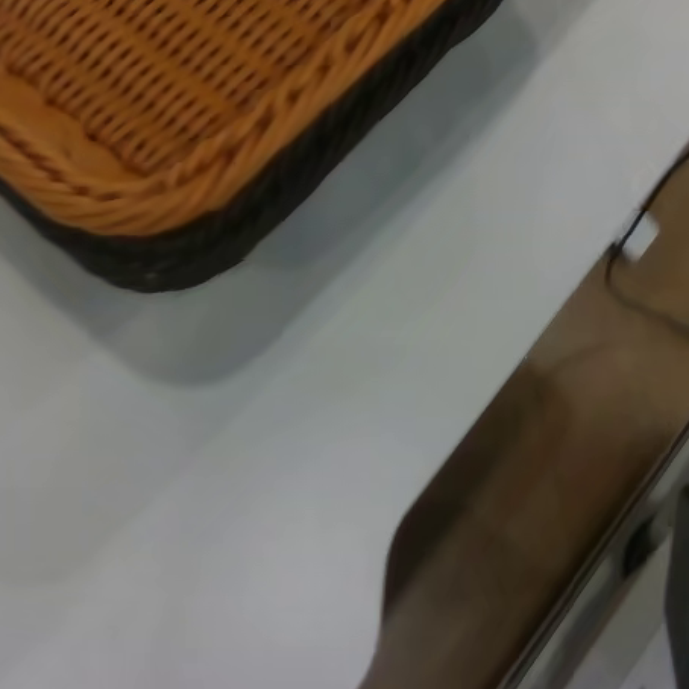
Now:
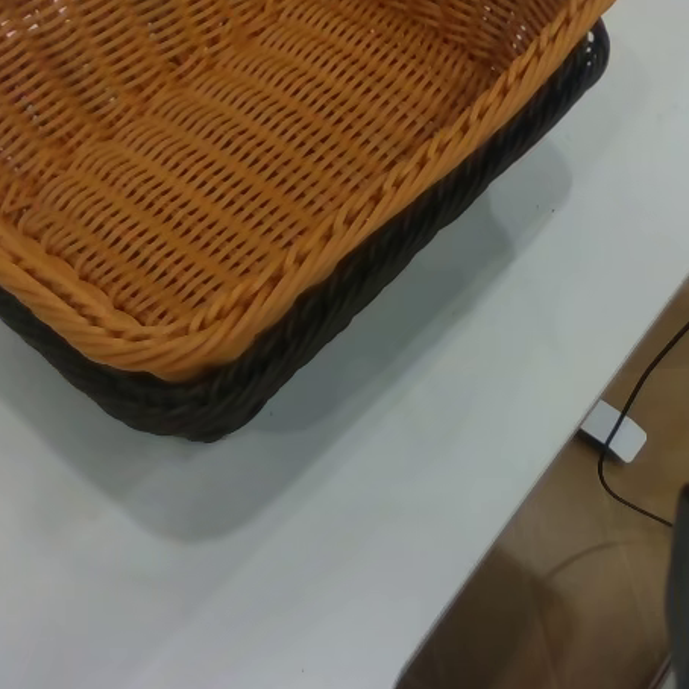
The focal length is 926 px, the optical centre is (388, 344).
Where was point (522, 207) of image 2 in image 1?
[549, 7]
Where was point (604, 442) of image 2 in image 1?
[619, 244]
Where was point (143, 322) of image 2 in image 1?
[119, 155]
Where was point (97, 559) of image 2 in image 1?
[89, 403]
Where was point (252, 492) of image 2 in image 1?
[248, 335]
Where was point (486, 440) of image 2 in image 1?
[498, 281]
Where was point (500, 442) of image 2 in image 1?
[512, 283]
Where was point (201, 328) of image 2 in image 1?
[180, 183]
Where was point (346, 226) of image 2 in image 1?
[347, 54]
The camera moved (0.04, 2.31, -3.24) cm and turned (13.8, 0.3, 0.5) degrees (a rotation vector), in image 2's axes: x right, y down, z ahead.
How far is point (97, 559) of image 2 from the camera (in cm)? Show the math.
Same point in image 1: (89, 403)
Lens distortion: small
Without the rotation = (89, 403) rotated by (-13.8, -0.3, -0.5) degrees = (71, 638)
Parallax in y = 638 - 559 = 79 px
Pixels from centre = 638 - 344 = 294 px
Depth = (focal length * move down - pixels from centre * move ahead) / parallax = (926 * 2.31 - 294 * (-3.24)) / 79 = (2139.06 - (-952.56)) / 79 = 3091.62 / 79 = 39.1 cm
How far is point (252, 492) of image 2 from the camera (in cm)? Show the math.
Same point in image 1: (248, 335)
Lens distortion: small
Without the rotation = (248, 335) rotated by (-13.8, -0.3, -0.5) degrees = (240, 563)
Parallax in y = 563 - 492 = 71 px
Pixels from centre = 563 - 344 = 219 px
Depth = (focal length * move down - pixels from centre * move ahead) / parallax = (926 * 2.31 - 219 * (-3.24)) / 71 = (2139.06 - (-709.56)) / 71 = 2848.62 / 71 = 40.1 cm
